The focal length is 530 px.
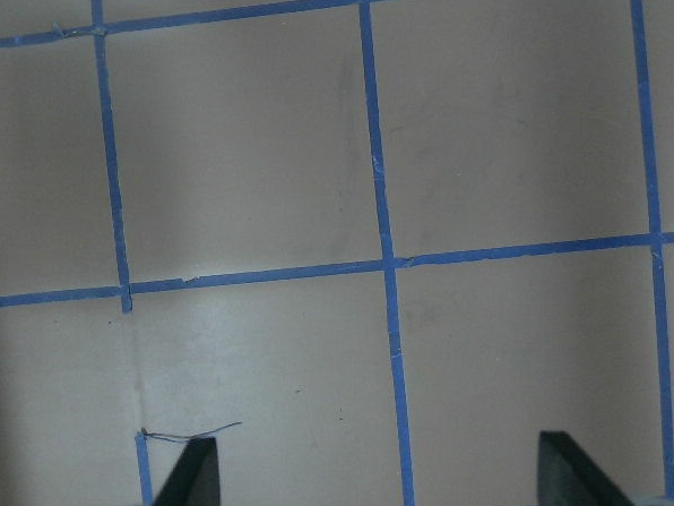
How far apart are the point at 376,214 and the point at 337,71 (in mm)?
132

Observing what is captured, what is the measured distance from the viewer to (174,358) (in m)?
0.492

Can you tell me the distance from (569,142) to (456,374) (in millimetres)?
231

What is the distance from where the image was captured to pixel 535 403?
1.574ft

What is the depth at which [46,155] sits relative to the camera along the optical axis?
1.600 ft

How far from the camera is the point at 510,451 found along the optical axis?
0.482 metres

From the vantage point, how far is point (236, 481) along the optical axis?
19.47 inches

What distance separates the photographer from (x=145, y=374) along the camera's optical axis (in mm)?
493

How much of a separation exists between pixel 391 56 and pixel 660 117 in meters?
0.244

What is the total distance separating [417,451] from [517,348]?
0.433 feet

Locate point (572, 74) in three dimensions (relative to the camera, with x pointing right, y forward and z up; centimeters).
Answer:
(20.8, 46.6, 15.8)

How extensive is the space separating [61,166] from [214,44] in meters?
0.181

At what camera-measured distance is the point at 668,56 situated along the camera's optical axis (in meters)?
0.462

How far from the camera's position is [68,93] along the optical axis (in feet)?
1.590

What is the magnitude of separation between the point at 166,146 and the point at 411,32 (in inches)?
9.58

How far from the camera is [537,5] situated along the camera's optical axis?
46.5cm

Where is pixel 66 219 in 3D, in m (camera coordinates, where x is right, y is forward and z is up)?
(-0.252, 0.490, 0.032)

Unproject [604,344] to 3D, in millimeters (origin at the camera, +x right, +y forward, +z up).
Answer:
(242, 475, -83)
